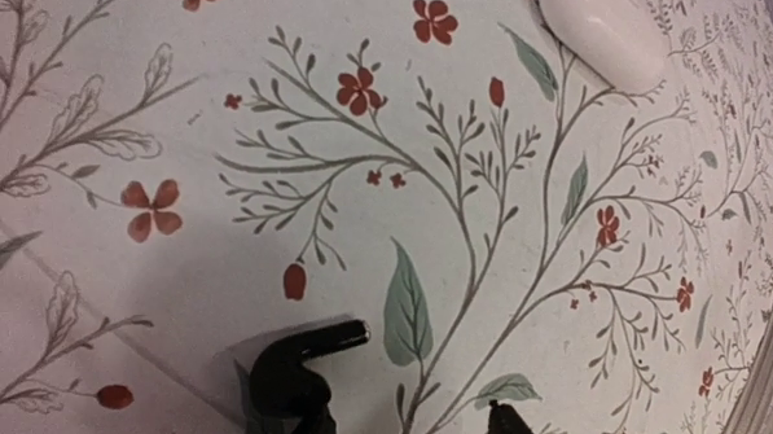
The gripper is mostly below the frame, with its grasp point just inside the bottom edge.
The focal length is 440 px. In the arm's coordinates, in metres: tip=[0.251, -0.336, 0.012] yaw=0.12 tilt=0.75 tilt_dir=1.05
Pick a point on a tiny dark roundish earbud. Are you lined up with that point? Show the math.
Tiny dark roundish earbud: at (286, 390)
Where the gripper would land if lowered vertically: (389, 409)
Error right in the picture ~ -0.026 m
Error up in the picture ~ 0.008 m
Picture right, in the arm's axes = (cos(yaw), sin(yaw)) = (cos(0.12), sin(0.12)) = (0.993, 0.120)
Picture up, in the arm's axes = (-sin(yaw), cos(yaw)) = (-0.120, 0.993)
Move = error right * picture right + error up * picture up = -0.026 * (0.993, 0.120) + 0.008 * (-0.120, 0.993) = (-0.027, 0.005) m
Goal = tip + move = (0.251, -0.336) + (-0.027, 0.005) = (0.224, -0.331) m
Distance to move = sqrt((-0.027)**2 + 0.005**2) = 0.027 m
Lined up (within 0.02 m)? 0.027 >= 0.02, so no
